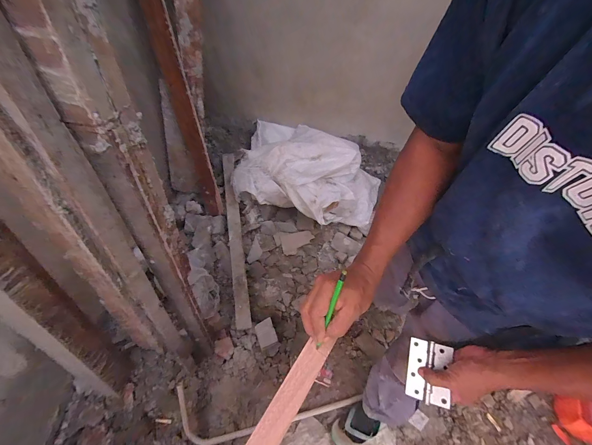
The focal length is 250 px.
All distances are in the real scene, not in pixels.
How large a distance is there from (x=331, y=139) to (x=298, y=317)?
35.38 inches

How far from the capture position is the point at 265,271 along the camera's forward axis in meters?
1.239

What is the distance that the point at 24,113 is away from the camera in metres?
0.323

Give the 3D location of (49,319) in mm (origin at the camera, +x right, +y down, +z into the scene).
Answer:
(-568, 223, 579)

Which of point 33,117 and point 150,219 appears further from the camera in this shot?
point 150,219

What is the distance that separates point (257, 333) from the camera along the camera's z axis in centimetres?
105.6

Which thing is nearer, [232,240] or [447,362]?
[447,362]

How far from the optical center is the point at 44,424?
838mm

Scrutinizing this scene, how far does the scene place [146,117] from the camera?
106.6cm

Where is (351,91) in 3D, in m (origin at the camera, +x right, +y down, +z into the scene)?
(0.280, -0.657, 1.264)

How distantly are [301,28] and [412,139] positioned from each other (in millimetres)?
929

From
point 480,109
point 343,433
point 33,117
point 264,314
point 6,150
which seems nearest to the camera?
point 480,109

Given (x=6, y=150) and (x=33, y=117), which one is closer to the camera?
(x=33, y=117)

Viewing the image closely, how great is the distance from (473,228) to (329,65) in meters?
1.133

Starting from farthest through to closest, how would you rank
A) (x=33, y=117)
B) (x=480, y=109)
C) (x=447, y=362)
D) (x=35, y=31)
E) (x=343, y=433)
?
(x=343, y=433) → (x=447, y=362) → (x=33, y=117) → (x=35, y=31) → (x=480, y=109)

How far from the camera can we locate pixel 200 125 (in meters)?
1.101

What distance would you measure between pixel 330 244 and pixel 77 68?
1.133 meters

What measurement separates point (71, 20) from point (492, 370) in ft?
2.425

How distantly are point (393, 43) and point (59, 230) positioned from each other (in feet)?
4.498

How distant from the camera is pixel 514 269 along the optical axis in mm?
291

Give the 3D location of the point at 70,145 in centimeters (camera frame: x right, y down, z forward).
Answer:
(-33.8, -11.5, 37.8)

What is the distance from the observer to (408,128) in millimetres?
1423

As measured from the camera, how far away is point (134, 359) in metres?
0.932
